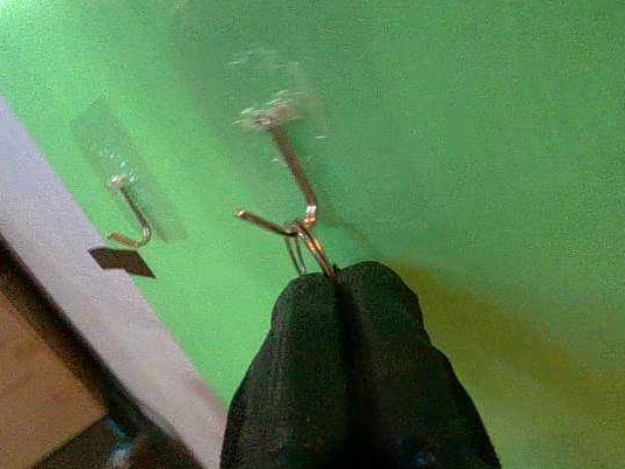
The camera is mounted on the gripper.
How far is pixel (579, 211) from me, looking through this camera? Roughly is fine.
~68 mm
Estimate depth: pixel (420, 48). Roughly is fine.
~67 mm
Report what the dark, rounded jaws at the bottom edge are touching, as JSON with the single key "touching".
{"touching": "metal ring"}
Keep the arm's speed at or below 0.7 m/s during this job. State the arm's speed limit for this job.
0.7 m/s
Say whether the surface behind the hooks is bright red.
No, it's green.
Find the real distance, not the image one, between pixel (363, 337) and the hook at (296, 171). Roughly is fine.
~38 mm
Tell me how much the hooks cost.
I can't tell the price of the hooks from a photo.
